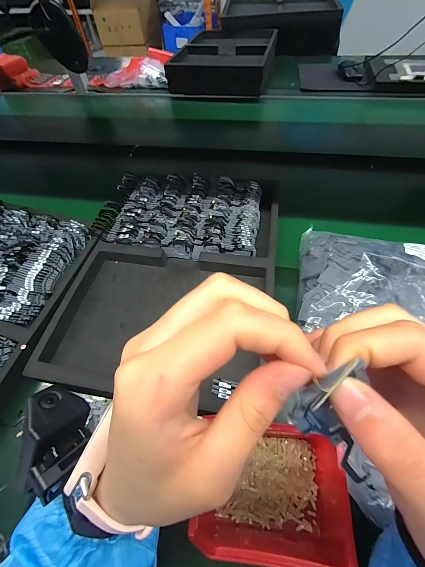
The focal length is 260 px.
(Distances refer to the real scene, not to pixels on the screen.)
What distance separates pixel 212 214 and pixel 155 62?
0.765m

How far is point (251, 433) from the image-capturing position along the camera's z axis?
0.090 metres

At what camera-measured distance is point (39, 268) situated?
41.6 cm

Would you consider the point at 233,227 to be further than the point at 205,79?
No

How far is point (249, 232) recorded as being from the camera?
0.422m

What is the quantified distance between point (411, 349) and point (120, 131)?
1.093 metres

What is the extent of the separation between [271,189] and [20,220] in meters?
0.471

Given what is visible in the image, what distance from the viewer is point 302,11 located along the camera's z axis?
948 mm

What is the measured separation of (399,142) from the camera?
72.7 centimetres

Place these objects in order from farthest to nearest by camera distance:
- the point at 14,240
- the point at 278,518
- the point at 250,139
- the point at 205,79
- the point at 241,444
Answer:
the point at 250,139
the point at 205,79
the point at 14,240
the point at 278,518
the point at 241,444

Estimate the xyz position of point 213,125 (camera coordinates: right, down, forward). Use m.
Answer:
(0.003, -0.549, 0.907)

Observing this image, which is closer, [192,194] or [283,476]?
[283,476]

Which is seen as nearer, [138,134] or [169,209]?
[169,209]

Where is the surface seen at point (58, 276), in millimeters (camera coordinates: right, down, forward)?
(-258, -12, 439)

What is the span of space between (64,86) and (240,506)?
126.3 cm

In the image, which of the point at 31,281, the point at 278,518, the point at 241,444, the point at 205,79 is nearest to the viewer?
the point at 241,444

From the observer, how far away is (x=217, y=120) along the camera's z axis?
89.2cm

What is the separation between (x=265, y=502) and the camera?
0.904 feet

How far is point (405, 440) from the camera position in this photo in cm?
8.1

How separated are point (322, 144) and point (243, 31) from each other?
1.819 ft

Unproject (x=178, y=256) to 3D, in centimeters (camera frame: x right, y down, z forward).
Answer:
(-5.7, -4.6, 44.0)

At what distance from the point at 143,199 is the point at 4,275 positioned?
0.258 metres

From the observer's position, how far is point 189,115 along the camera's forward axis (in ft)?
2.897
